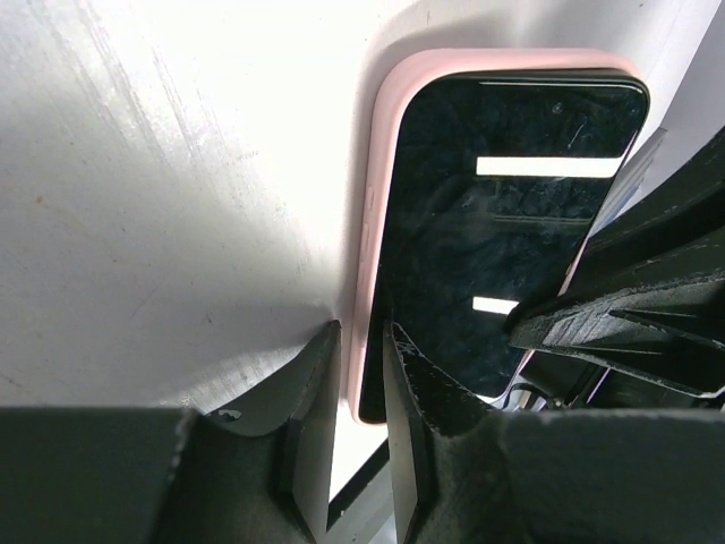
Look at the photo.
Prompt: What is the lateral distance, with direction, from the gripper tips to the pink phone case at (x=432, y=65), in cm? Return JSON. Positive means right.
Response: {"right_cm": 1.7}

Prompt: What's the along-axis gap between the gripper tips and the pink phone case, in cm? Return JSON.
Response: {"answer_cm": 1.9}

